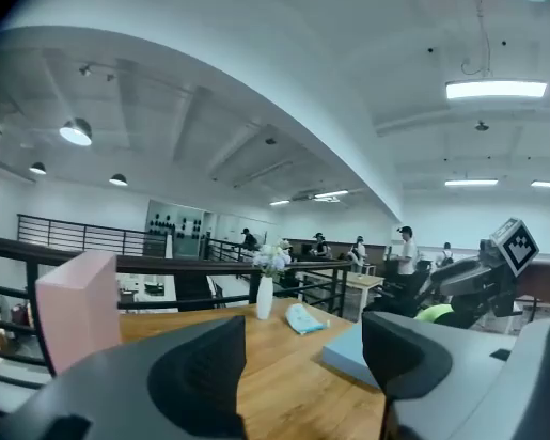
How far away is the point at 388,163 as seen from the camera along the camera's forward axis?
2922 millimetres

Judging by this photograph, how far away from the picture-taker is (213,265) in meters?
0.87

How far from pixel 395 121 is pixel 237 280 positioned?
15.960ft

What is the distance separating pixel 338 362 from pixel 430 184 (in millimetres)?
5181

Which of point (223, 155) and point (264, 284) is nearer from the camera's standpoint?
point (264, 284)

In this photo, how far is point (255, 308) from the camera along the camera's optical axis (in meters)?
0.83

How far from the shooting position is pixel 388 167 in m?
2.90

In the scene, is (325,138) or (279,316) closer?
(279,316)

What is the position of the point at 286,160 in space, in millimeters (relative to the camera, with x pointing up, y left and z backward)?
(1665, -300, -4430)

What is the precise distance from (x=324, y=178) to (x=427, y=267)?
4136 millimetres

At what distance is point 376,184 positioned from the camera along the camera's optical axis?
2.36m

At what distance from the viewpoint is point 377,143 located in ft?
8.29

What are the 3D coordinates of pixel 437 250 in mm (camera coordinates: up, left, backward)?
(-735, -4390, -3023)

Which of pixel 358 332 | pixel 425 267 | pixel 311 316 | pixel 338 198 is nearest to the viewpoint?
pixel 358 332

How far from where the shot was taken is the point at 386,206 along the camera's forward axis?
2.84 m

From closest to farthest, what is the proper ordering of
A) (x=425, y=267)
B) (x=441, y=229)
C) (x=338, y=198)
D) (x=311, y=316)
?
(x=311, y=316) → (x=425, y=267) → (x=441, y=229) → (x=338, y=198)

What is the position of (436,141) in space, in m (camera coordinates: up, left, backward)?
(1.683, -3.059, -2.098)

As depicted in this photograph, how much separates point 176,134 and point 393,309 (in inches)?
227.72

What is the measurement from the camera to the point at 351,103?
193.6 cm

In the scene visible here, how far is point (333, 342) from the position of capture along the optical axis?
43.2 cm

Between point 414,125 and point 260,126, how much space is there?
117.42 inches

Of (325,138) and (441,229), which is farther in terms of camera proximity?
(441,229)

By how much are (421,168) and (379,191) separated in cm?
196.6
